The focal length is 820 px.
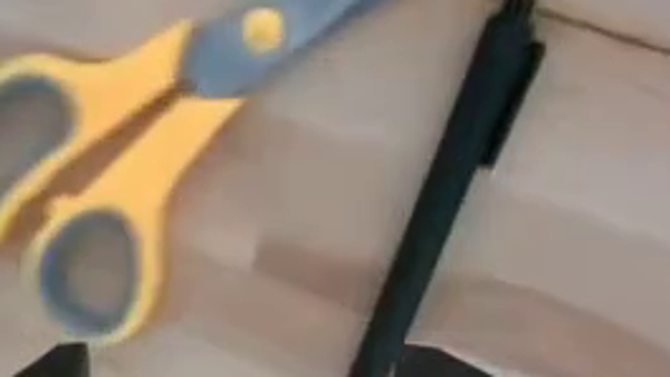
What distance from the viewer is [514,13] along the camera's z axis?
0.603 feet

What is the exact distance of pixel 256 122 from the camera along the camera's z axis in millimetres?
204

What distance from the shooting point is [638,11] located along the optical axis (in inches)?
7.14

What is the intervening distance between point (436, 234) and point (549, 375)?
0.152ft

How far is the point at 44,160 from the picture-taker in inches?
8.25

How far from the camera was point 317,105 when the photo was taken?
0.200 m

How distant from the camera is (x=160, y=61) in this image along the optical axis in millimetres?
199

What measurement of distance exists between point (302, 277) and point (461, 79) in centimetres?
6.3

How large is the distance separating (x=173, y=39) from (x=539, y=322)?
11.1cm

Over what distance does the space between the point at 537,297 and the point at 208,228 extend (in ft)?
0.270

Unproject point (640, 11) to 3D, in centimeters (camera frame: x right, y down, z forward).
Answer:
(5.9, -3.5, 18.1)

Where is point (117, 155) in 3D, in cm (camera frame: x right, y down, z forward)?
(-5.7, -0.9, 21.0)

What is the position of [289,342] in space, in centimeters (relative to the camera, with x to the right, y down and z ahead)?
(-1.3, 4.2, 22.3)

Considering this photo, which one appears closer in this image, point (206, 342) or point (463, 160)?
point (463, 160)

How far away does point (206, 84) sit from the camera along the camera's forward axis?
0.659ft

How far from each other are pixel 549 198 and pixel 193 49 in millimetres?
89

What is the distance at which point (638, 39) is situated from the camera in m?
0.183

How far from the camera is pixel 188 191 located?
21.4cm

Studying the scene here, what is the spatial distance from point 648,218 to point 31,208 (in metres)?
0.154
